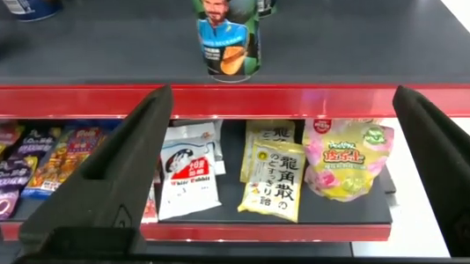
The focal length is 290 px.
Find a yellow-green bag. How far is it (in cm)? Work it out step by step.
Location: (347, 158)
Endpoints: (308, 160), (385, 160)
Size in the image = 385 − 308 = 77 px
Physical size ≈ 15.1 cm
Depth = focal length × physical size ÷ size in the image = 290 × 15.1 ÷ 77 = 56.9 cm
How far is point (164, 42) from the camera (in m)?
0.38
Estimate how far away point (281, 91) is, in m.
0.31
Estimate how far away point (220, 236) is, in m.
0.65
